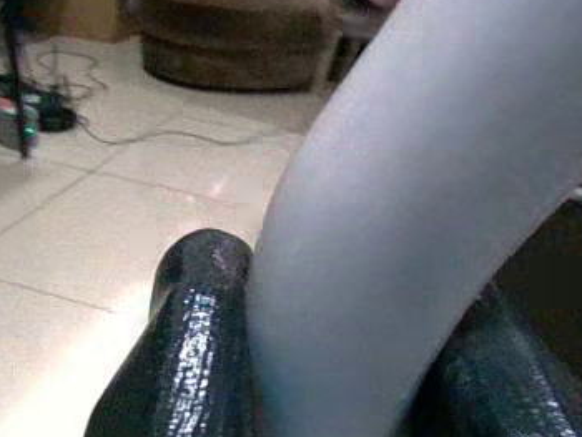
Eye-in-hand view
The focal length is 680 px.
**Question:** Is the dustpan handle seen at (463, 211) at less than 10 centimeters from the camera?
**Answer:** yep

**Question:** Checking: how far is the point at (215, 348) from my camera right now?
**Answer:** Its depth is about 6.8 centimeters.

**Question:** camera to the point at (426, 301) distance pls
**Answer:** 6.3 centimeters or so.

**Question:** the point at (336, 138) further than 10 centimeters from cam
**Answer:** nope

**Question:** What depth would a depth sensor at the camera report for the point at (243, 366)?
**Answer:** Maybe 6.8 centimeters.

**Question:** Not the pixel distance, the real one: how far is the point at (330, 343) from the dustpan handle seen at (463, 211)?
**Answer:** Close to 1.8 centimeters.

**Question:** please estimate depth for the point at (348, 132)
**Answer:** The camera is 6.6 centimeters from the point at (348, 132).

